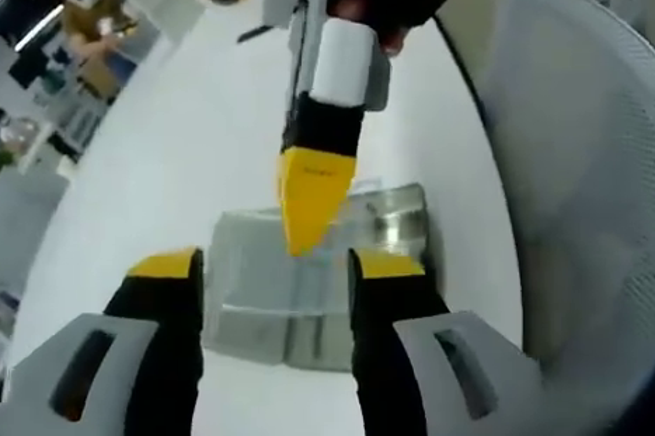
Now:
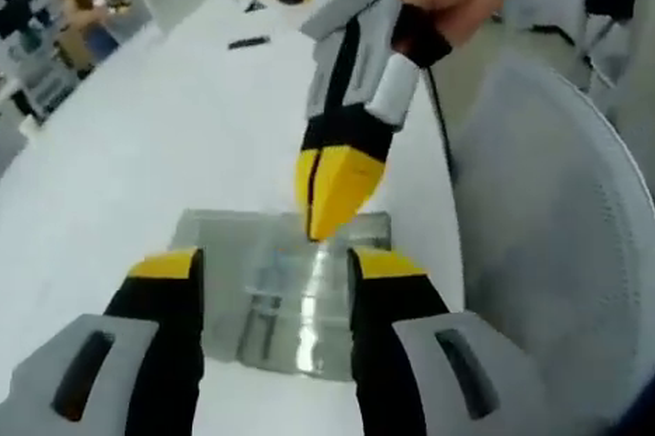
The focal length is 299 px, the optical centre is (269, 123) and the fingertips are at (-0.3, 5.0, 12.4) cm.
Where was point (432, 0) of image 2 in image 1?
out of view
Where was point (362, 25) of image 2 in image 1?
out of view
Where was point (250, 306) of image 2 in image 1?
[291, 304]
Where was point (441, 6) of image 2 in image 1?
out of view
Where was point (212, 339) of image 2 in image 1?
[254, 343]
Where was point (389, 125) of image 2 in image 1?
[349, 108]
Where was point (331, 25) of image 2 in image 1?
[288, 8]
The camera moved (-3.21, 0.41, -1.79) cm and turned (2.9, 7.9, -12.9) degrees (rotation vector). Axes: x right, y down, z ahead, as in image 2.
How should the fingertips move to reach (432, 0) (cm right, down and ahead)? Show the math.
Same point in image 1: out of view, so can't triangulate
Depth ≈ 15.1 cm
Right of the camera ≈ 9.9 cm
Down from the camera ≈ -7.5 cm
From the fingertips = (right, down, depth) − fingertips = (9.9, -7.5, 15.1) − (-0.3, 5.0, 12.4) = (10.2, -12.5, 2.7) cm
If I closed now, would that point be between the fingertips? no
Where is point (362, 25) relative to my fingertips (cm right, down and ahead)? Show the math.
Same point in image 1: out of view, so can't triangulate
Depth ≈ 15.5 cm
Right of the camera ≈ 5.2 cm
Down from the camera ≈ -5.4 cm
From the fingertips = (right, down, depth) − fingertips = (5.2, -5.4, 15.5) − (-0.3, 5.0, 12.4) = (5.5, -10.4, 3.1) cm
If I closed now, would that point be between the fingertips? no
